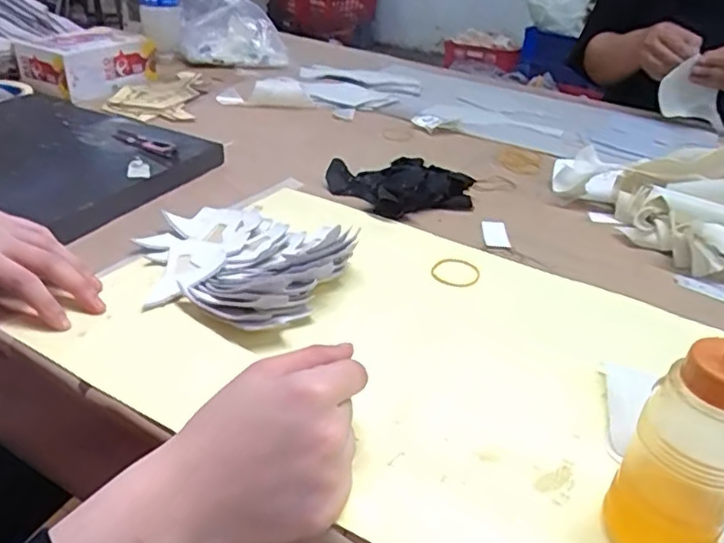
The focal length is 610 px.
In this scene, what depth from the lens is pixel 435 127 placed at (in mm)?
828

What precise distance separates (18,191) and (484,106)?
2.106 feet

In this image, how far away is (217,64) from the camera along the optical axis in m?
1.014

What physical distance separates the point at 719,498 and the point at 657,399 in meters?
0.047

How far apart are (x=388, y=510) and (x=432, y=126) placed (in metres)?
0.618

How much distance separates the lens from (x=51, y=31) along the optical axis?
0.843 meters

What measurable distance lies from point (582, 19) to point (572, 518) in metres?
2.188

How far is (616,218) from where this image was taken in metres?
0.606

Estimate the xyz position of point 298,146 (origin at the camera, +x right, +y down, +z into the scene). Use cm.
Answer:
(-8.2, -16.1, 77.7)

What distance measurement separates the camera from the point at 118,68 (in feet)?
2.782

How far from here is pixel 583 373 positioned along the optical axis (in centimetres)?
41.5

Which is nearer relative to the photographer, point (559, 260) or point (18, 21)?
point (559, 260)

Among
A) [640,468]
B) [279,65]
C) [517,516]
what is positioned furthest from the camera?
[279,65]

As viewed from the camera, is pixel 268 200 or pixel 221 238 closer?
pixel 221 238

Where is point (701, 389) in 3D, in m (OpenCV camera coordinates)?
(0.142, 0.050, 0.253)

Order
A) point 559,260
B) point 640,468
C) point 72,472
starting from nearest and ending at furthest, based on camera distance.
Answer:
point 640,468
point 72,472
point 559,260

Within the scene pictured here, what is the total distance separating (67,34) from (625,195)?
761 mm

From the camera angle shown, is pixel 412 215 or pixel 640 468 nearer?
pixel 640 468

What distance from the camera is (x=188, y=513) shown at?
0.916ft

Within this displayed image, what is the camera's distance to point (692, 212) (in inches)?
21.93

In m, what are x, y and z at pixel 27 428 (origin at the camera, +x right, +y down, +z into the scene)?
(-0.269, 0.126, 0.488)

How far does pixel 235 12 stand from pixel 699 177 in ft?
2.725

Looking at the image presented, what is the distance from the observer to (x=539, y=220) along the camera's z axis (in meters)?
0.614
